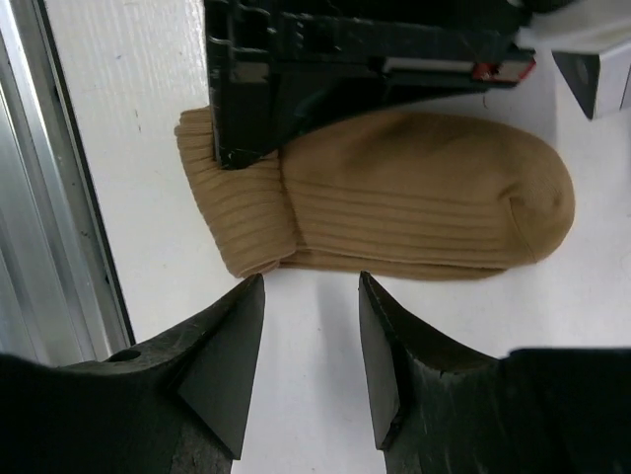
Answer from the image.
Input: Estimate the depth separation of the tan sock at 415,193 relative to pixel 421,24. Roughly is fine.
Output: 97 millimeters
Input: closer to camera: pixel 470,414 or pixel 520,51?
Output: pixel 470,414
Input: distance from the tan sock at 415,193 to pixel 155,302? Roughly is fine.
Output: 160 millimeters
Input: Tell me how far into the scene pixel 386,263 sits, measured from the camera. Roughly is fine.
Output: 208 millimeters
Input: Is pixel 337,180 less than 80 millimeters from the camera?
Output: nope
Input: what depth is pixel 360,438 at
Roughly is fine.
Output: 239 millimeters
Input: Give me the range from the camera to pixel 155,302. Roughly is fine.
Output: 226 millimeters
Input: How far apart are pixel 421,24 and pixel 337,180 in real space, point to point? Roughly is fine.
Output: 104 millimeters
